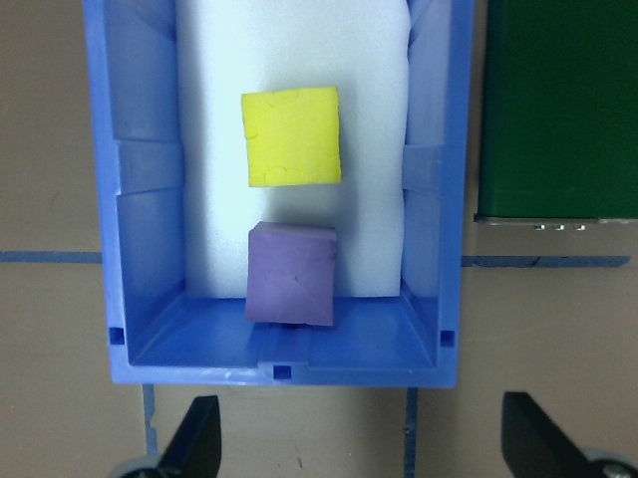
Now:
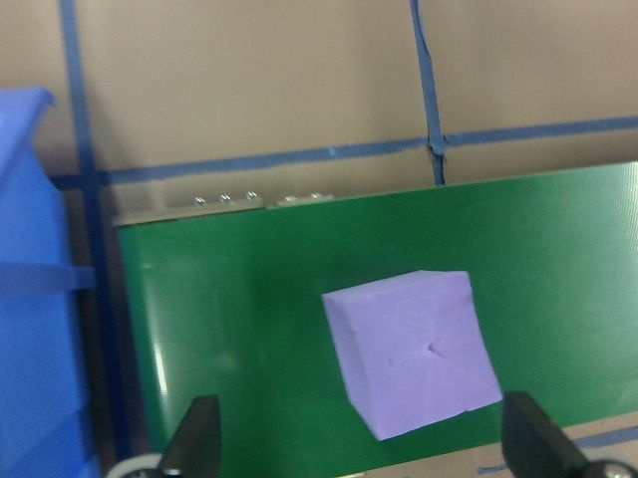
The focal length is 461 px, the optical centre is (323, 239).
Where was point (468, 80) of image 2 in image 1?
out of view
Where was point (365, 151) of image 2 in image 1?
out of view
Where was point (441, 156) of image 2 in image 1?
out of view
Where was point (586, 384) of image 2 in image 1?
out of view
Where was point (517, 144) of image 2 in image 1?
out of view
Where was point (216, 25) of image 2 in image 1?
out of view
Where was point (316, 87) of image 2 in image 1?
out of view
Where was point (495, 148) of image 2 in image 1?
out of view
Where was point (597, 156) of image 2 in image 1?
out of view
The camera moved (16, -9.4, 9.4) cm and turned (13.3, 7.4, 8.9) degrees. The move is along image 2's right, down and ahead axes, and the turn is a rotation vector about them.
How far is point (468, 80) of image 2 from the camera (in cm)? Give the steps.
Same point in image 1: out of view, so can't triangulate
Depth by eye: about 34.2 cm
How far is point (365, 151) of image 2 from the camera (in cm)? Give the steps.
Same point in image 1: out of view, so can't triangulate
Depth by eye: about 33.0 cm
